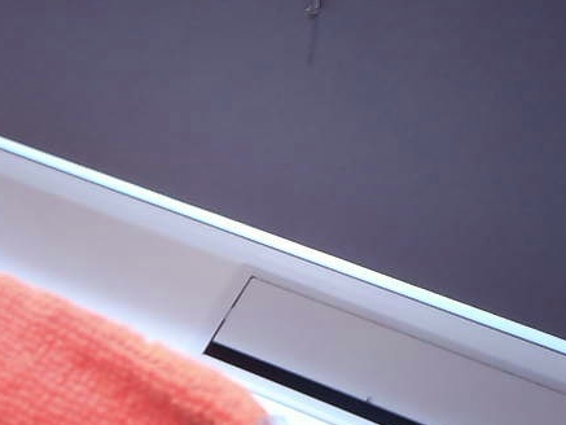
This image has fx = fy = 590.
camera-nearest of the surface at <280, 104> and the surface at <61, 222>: the surface at <280, 104>
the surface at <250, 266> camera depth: 50.2 cm
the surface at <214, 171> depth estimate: 49.1 cm
